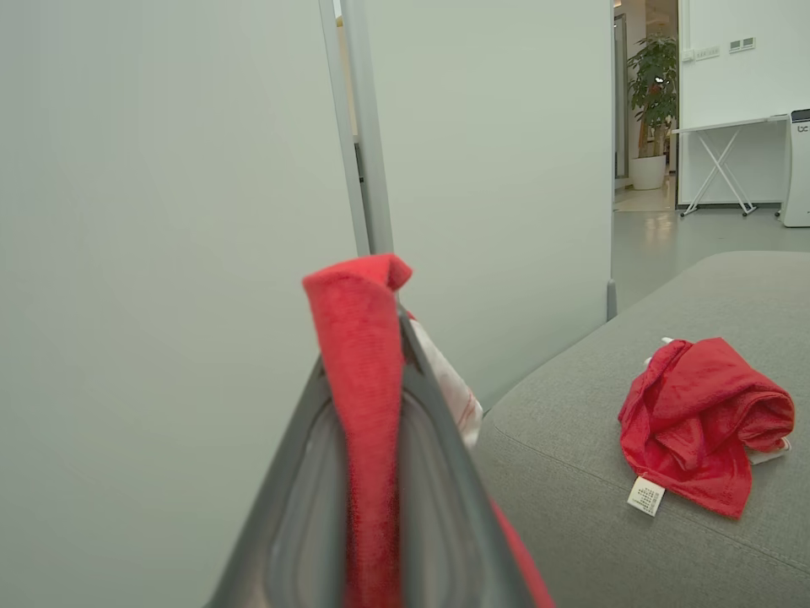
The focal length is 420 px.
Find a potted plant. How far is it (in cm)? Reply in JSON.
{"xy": [652, 85], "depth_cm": 389.5}
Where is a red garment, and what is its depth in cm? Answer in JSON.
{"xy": [705, 410], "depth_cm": 39.3}
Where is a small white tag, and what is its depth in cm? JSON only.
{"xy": [645, 496], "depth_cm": 38.1}
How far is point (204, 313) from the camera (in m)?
0.558
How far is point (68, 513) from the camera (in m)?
0.482
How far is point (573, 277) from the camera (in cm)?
114.4
